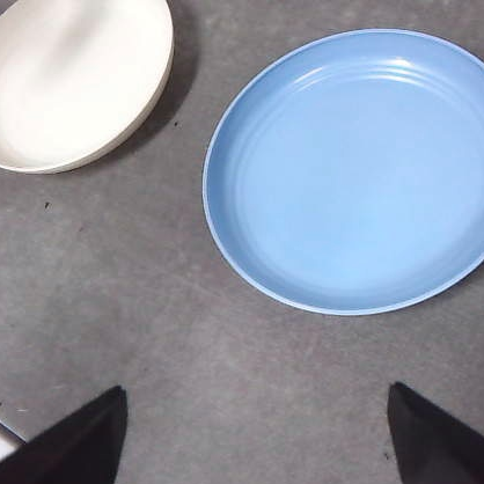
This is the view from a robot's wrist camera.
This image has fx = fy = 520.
Question: Distance from the end of the fingers to the white plate located at 68,78, please. Give it in cm. Number only.
Answer: 40.8

Question: is the blue plate located at 366,167 left of the jaws
(Y/N)
Answer: N

Question: Along the tool's pointing axis, how far past the tip is the blue plate located at 366,167, in cm? Number only.
Answer: 24.7

Question: For alignment with the blue plate located at 366,167, how much vertical motion in the tool frame does the gripper need, in cm?
Answer: 1.4 up

